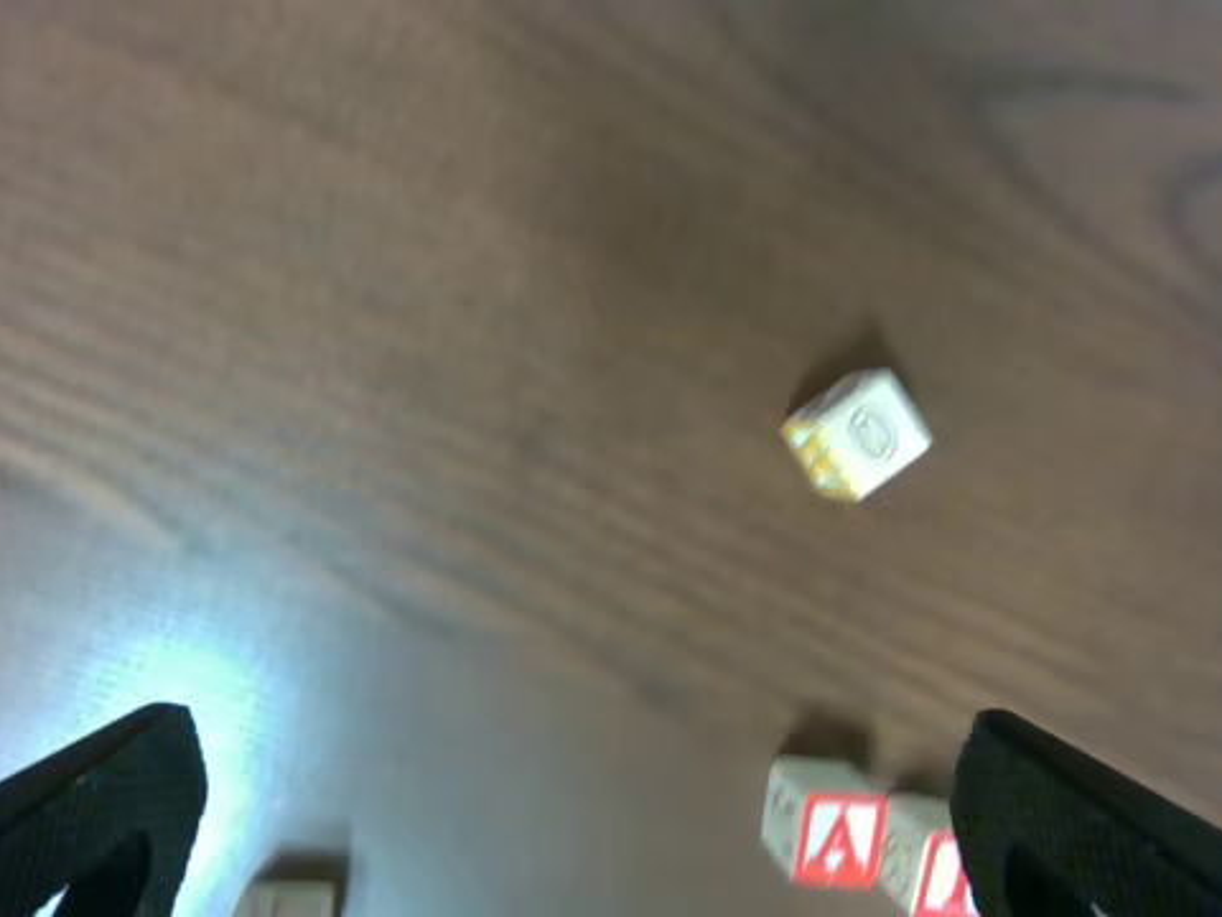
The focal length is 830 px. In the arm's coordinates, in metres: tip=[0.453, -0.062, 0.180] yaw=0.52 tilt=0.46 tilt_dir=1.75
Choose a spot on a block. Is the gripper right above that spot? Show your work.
Block: at (856, 434)
Going straight down, the gripper lands at: (478, 545)
Offset right in the picture ≈ 0.120 m
Offset up in the picture ≈ 0.038 m
Picture right, in the arm's axes = (cos(yaw), sin(yaw)) = (cos(0.52), sin(0.52)) = (0.868, 0.497)
Picture up, in the arm's axes = (-sin(yaw), cos(yaw)) = (-0.497, 0.868)
Move = offset right × picture right + offset up × picture up = 0.120 × (0.868, 0.497) + 0.038 × (-0.497, 0.868) = (0.085, 0.093) m
New position = tip + move = (0.453, -0.062) + (0.085, 0.093) = (0.538, 0.031) m
Length of the move = √(0.085² + 0.093²) = 0.126 m
Lined up (within 0.02 m)? 0.126 ≥ 0.02, so no
